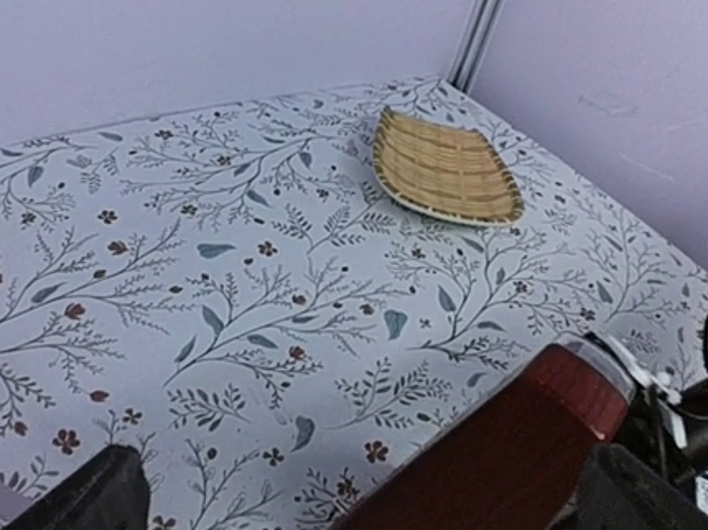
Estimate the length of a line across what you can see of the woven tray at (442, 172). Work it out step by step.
Physical span ≈ 16.6 cm
Edges: (375, 153), (519, 191)
Span in pixels = √((519 - 375)² + (191 - 153)²) = 149 px
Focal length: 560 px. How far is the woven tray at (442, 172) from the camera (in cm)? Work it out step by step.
Depth = focal length × physical span / span in pixels = 560 × 16.6 / 149 = 62.4 cm
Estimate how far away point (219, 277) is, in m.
0.43
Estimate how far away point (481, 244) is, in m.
0.56
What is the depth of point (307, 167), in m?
0.59
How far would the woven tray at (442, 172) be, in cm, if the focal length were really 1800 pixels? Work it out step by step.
Depth = focal length × physical span / span in pixels = 1800 × 16.6 / 149 = 200.5 cm
